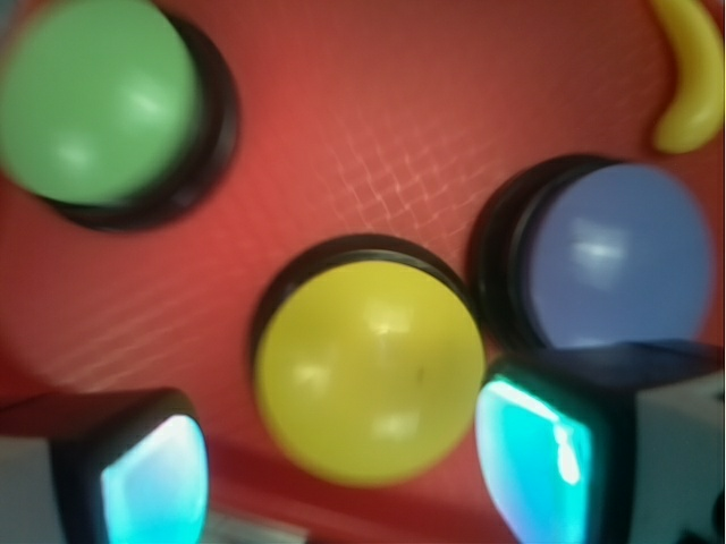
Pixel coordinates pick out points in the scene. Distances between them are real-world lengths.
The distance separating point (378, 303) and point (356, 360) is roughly 2 centimetres.
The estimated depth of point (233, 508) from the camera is 13 centimetres.
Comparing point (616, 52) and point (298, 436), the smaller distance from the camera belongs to point (298, 436).
